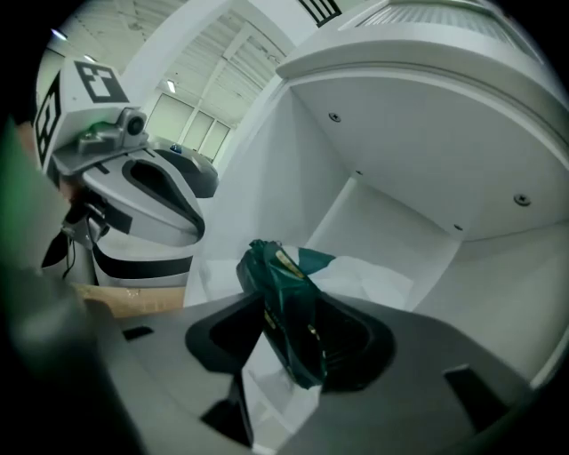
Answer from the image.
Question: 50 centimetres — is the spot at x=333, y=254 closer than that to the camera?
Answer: yes

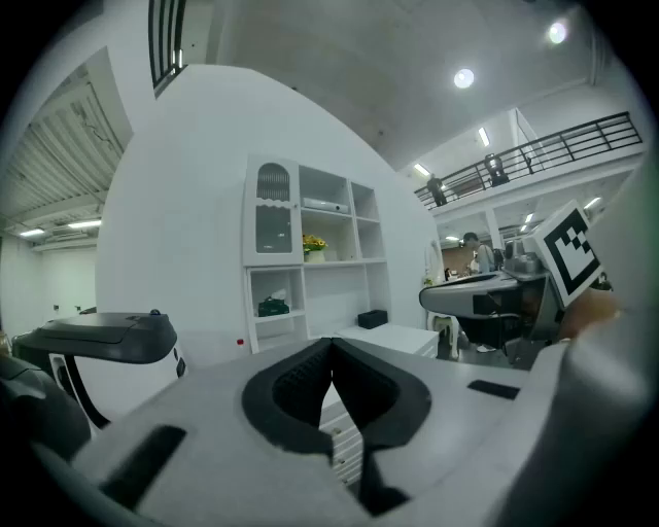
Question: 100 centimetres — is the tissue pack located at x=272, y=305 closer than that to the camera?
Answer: yes

